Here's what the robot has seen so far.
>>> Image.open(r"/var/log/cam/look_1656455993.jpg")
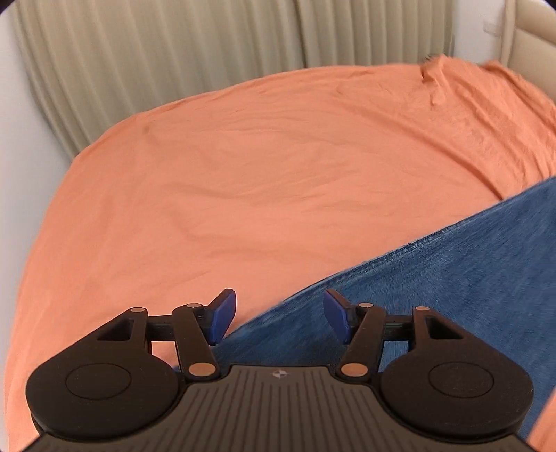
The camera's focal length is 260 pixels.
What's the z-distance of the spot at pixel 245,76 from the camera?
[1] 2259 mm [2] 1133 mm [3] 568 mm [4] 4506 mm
2
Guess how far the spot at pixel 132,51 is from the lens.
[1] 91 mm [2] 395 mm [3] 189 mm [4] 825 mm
4
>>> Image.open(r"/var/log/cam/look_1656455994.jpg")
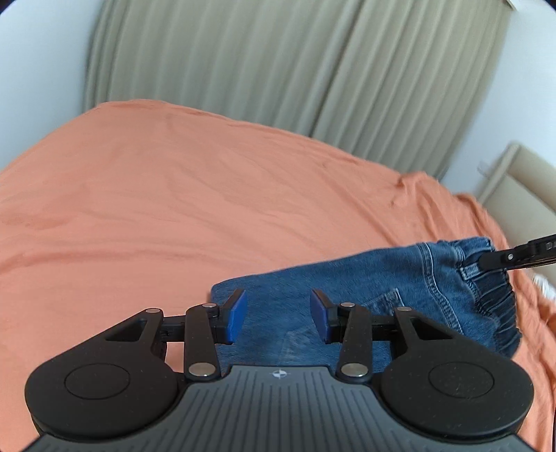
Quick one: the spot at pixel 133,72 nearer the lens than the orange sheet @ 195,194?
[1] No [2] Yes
1
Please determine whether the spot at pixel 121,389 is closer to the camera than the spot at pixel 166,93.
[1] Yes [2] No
1
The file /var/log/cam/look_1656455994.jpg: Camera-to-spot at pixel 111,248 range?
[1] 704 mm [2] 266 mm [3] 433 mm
2
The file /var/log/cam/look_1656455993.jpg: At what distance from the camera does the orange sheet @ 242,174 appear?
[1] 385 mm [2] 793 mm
1
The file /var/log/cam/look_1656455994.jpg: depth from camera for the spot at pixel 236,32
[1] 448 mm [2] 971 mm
2
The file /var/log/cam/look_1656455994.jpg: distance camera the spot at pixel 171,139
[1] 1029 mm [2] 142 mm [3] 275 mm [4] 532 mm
4
